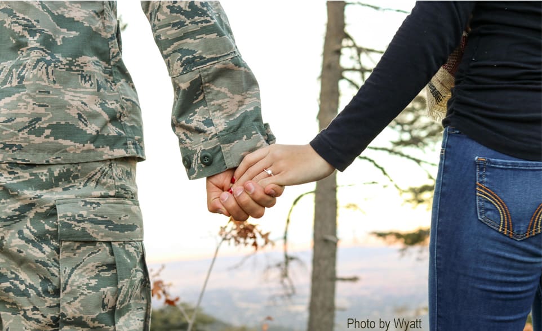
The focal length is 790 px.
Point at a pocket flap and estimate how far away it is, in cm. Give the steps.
Location: (99, 220)
Edges: (58, 218), (142, 221)
Size in the image = √((142 - 58)² + (221 - 218)²) = 84 px
True size ≈ 13.5 cm
Distance = focal length · true size / size in the image = 790 · 13.5 / 84 = 127.0 cm
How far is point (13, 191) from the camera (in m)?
1.25
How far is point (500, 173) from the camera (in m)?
1.14
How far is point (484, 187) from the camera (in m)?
1.14
